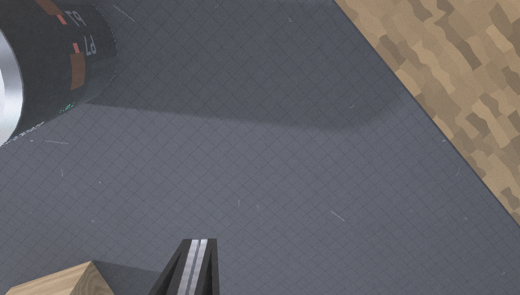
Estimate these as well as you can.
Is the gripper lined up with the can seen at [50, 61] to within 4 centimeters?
no
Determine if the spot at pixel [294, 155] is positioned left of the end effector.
no
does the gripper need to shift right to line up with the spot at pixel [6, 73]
no
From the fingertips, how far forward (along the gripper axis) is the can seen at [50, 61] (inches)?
3.0 inches
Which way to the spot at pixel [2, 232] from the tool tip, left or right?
left
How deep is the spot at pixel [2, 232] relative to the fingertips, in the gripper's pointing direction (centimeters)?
16.1 centimeters
